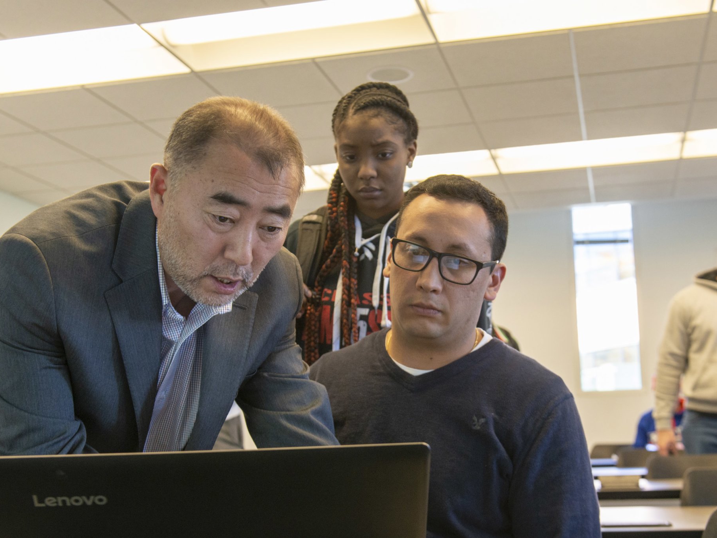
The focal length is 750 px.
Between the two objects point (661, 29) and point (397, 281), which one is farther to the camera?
point (661, 29)

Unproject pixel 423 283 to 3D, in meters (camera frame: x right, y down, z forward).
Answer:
(0.12, 0.03, 1.42)

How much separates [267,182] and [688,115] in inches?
202

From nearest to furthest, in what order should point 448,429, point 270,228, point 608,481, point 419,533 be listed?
point 419,533
point 270,228
point 448,429
point 608,481

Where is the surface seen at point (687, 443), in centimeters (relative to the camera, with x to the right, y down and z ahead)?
(162, 86, 362)

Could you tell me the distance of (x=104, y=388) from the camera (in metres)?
1.14

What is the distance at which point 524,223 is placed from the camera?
861cm

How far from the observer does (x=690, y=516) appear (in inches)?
81.3

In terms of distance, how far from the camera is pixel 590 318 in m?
8.29

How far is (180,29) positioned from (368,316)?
10.1 feet

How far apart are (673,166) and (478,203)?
19.3ft

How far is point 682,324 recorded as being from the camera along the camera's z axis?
378cm

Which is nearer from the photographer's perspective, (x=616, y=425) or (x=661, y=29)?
(x=661, y=29)

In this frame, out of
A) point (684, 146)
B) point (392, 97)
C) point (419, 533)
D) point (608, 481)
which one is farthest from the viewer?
point (684, 146)

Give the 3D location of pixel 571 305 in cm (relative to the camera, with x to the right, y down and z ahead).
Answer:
(240, 41, 833)

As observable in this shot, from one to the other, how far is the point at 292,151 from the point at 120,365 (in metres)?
0.42

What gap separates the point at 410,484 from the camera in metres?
0.76

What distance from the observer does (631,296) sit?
819 centimetres

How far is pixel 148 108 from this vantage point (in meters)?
5.18

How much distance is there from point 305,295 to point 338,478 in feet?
4.00

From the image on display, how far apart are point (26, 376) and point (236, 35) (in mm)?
3767

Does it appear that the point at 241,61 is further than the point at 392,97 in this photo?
Yes

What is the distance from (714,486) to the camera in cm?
235
